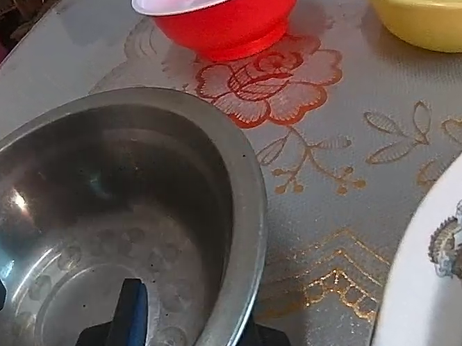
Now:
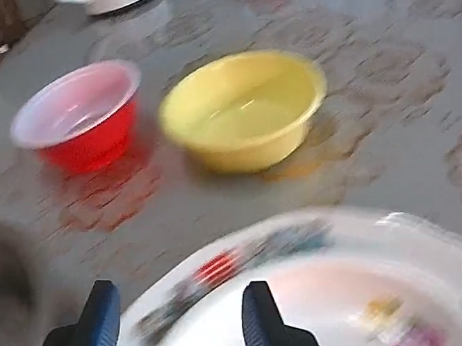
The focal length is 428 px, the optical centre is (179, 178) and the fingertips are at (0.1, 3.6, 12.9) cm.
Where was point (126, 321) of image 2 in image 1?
[413, 235]
